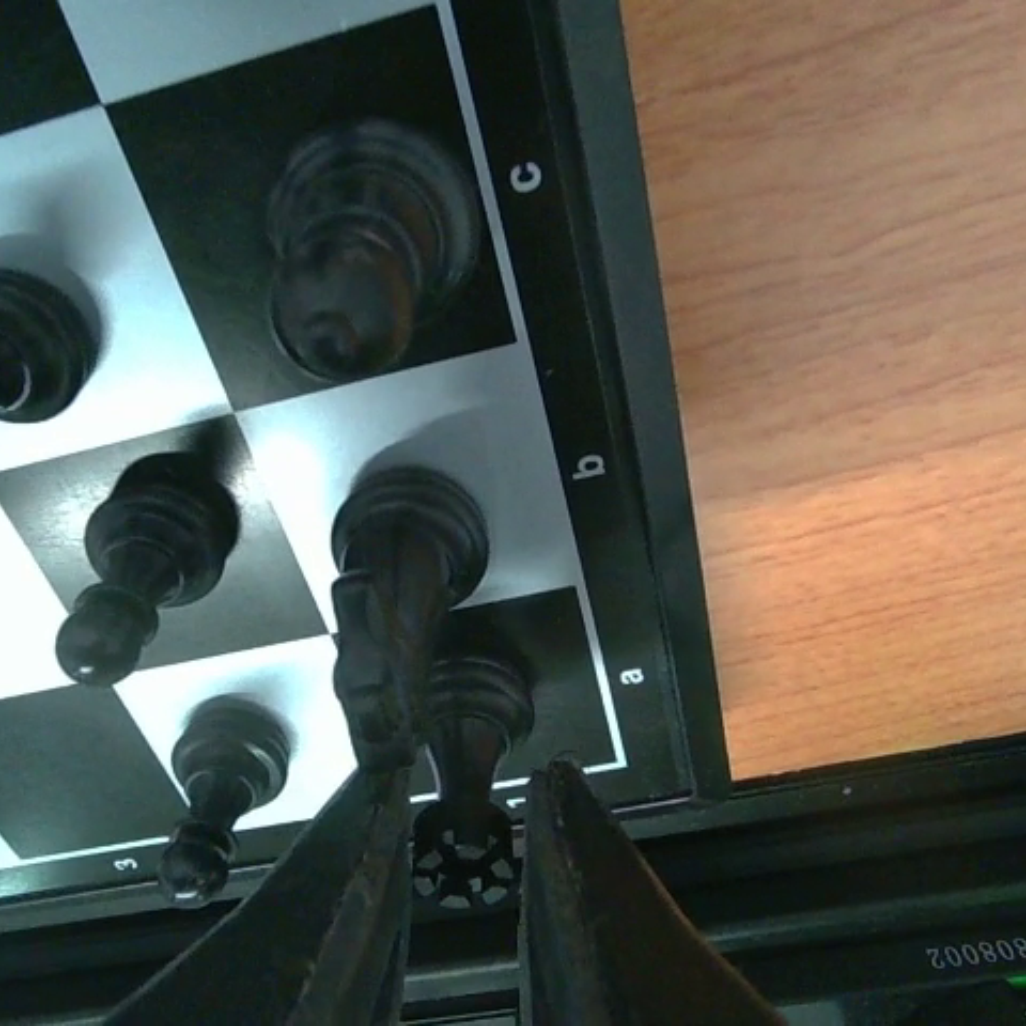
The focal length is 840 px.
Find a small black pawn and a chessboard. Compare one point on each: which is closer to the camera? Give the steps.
Small black pawn: at (231, 759), depth ≈ 11.1 cm
Chessboard: at (97, 148), depth ≈ 7.8 cm
Comparison: 7.8 < 11.1
Closer: chessboard
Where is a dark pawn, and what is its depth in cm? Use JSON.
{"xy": [11, 347], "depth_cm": 7.9}
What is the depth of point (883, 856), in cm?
16.6
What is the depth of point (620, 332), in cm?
8.6
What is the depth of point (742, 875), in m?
0.168
